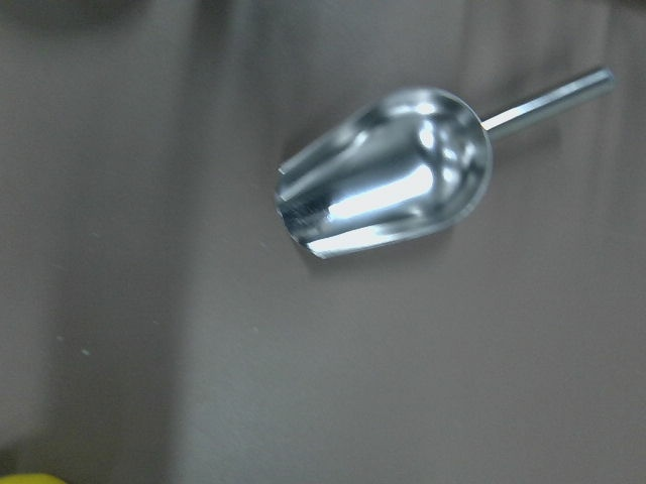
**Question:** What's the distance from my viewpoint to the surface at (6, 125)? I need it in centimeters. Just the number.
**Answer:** 31.5

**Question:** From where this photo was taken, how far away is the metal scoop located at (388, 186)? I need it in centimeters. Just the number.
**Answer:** 32.4

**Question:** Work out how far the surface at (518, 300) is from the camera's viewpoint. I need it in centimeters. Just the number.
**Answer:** 36.9

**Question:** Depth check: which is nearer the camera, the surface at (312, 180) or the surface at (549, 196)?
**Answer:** surface at (312, 180)

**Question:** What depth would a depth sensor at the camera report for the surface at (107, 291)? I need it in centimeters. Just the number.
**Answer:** 32.7

